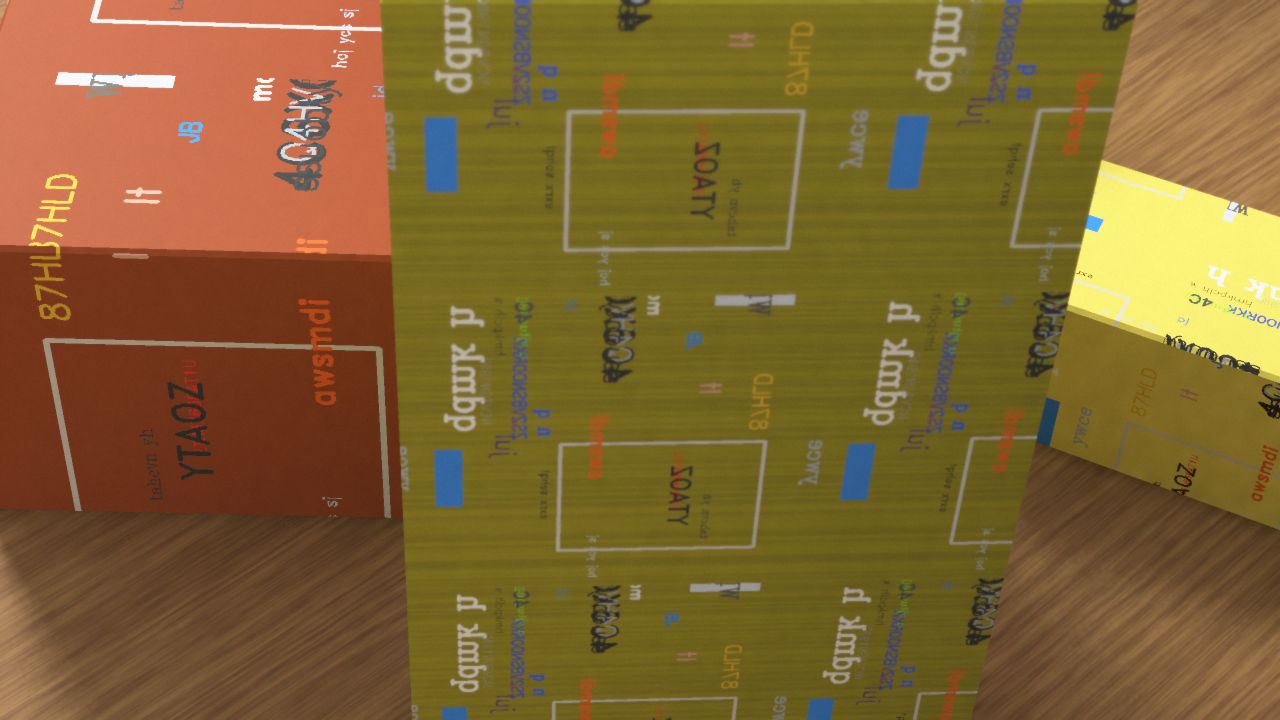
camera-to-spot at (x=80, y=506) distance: 411 mm
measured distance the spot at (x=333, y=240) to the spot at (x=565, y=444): 91 mm
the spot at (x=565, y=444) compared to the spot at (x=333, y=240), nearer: The spot at (x=565, y=444)
